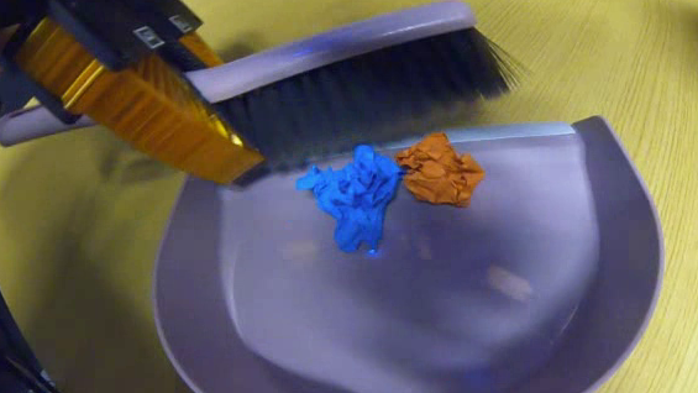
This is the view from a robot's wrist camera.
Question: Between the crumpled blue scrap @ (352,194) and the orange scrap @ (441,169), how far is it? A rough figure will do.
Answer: 4cm

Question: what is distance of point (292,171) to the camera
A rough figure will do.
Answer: 21cm

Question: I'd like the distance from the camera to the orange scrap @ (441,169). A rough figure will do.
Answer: 18cm

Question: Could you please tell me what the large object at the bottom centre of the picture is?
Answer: It is a greyish-purple dustpan.

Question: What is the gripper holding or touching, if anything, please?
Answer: A hand brush

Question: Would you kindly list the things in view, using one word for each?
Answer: Gripper, brush, dustpan, paper, table

